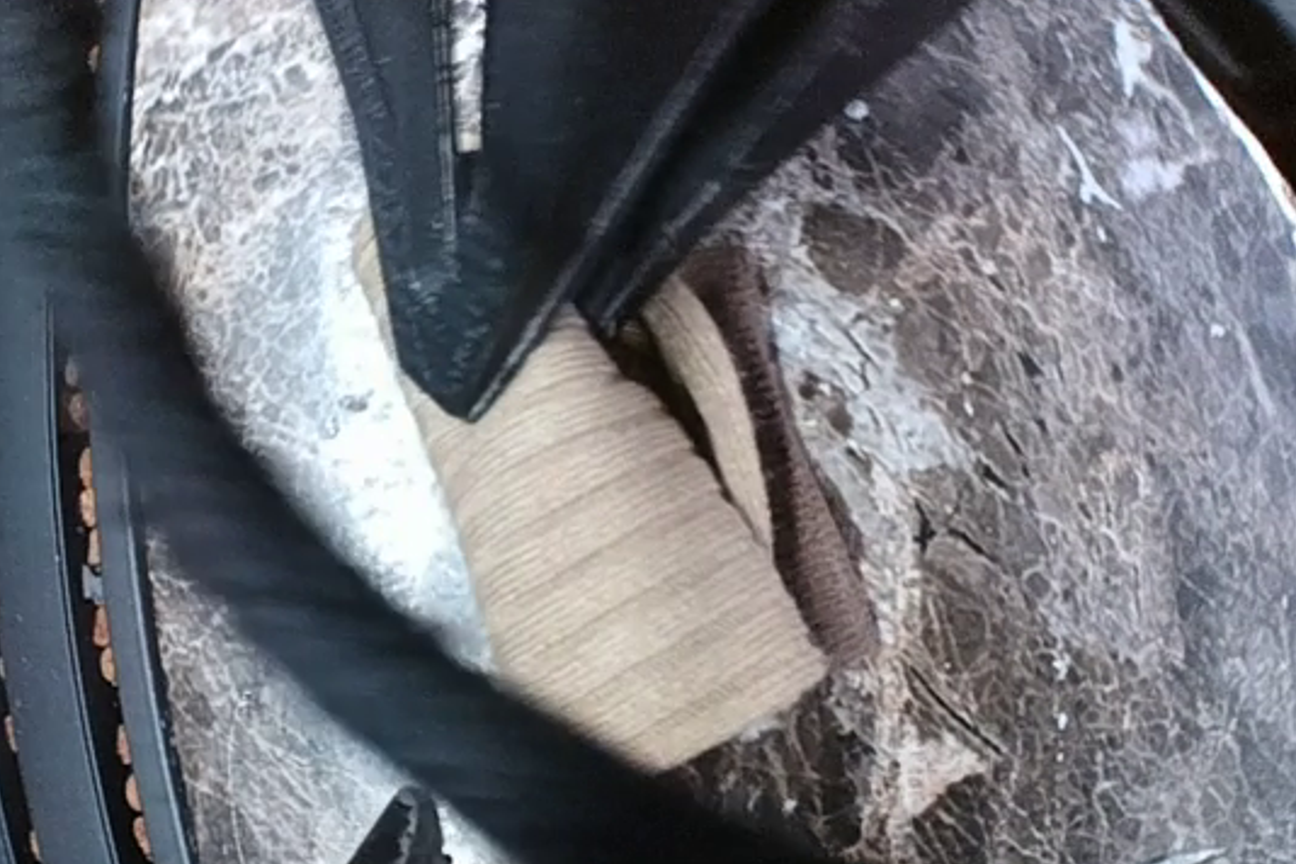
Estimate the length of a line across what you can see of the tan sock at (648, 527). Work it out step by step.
Real size ~ 3.9 cm
Edges: (475, 585), (763, 489)
Size in the image = sqrt((763 - 475)**2 + (585 - 489)**2) = 304 px
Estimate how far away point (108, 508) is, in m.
0.136
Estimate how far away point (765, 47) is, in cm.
6.8
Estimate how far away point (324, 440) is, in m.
0.132
